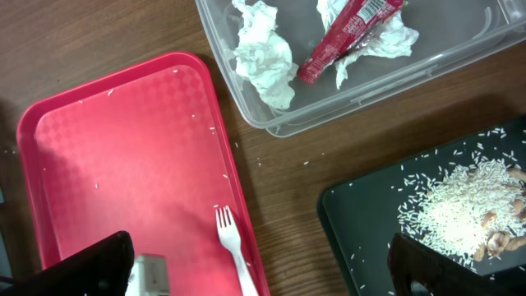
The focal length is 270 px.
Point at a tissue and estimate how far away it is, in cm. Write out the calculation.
Pixel: (265, 67)
Edges: (234, 55), (291, 54)
Size in the image = √((291 − 234)² + (55 − 54)²) = 57 px
Physical size ≈ 6.4 cm
Distance = focal length × physical size / size in the image = 270 × 6.4 / 57 = 30.3 cm
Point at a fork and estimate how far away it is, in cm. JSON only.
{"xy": [227, 228], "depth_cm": 32.9}
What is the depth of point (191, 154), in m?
0.350
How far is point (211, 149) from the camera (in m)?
0.346
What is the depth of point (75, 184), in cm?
37.4
